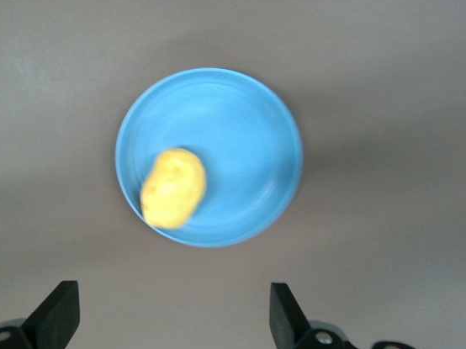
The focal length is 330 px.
Relative to where the gripper currently aims, the plate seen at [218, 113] lies 3.4 cm to the right and 10.0 cm up.
The distance separating the potato from the fingertips is 17.5 cm.
In the pointing direction, the distance still to close between the jaws and the plate is 20.6 cm.
